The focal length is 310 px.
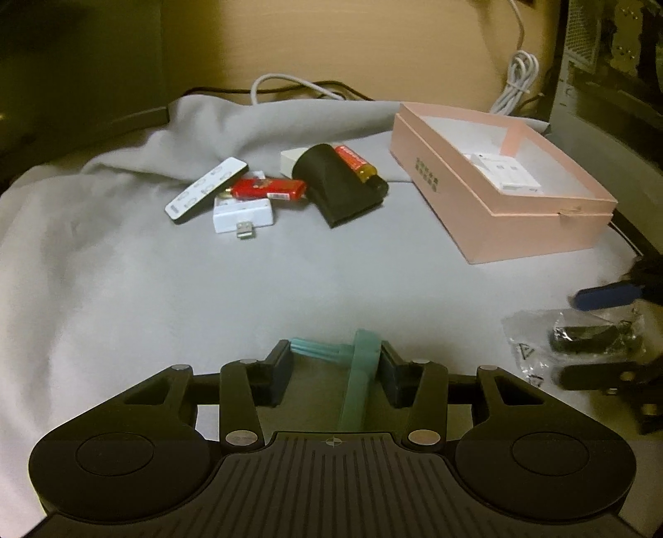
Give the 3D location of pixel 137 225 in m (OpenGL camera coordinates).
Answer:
(-0.183, 0.047, -0.248)

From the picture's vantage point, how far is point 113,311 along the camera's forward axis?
18.1 cm

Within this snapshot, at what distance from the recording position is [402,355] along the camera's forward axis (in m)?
0.175

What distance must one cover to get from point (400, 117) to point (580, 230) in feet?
0.764

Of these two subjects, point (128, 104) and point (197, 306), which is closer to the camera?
point (197, 306)

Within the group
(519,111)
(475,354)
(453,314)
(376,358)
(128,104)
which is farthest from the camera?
(519,111)

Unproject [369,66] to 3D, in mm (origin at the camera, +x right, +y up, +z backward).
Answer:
(52, 300, -373)

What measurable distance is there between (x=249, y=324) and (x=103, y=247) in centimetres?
16.5

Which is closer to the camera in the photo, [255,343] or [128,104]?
[255,343]

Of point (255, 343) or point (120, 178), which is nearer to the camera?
point (255, 343)

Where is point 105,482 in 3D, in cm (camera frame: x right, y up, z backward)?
(-4.3, -3.9, -3.7)

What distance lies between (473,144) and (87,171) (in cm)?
48.1

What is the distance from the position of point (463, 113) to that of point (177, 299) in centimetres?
37.8

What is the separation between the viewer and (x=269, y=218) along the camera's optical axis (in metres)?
0.249

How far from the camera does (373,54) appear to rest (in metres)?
0.360

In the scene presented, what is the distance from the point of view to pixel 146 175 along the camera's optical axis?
0.905 feet

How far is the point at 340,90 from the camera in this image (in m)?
0.389

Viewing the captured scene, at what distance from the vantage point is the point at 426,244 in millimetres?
250

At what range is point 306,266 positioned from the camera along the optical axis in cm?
22.4

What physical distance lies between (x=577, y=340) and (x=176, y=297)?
0.284 metres

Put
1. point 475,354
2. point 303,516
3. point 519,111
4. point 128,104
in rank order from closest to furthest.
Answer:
point 303,516 → point 475,354 → point 128,104 → point 519,111

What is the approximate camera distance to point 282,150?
319 millimetres

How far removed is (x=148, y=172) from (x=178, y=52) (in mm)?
195
